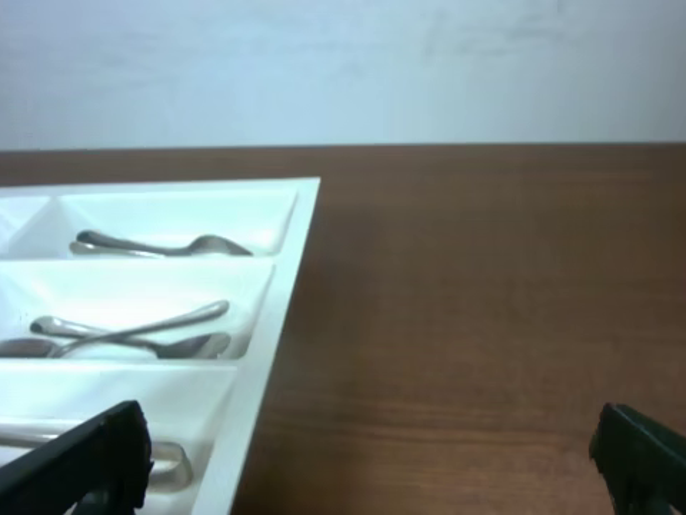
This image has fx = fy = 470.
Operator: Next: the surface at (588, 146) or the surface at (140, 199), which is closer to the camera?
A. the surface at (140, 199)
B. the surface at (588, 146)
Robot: A.
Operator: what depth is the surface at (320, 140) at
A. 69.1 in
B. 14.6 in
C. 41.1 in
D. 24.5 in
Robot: D.
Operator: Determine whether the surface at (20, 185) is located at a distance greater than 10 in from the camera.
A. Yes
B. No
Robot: A.
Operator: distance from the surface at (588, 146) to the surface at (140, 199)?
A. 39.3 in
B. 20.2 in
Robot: B.
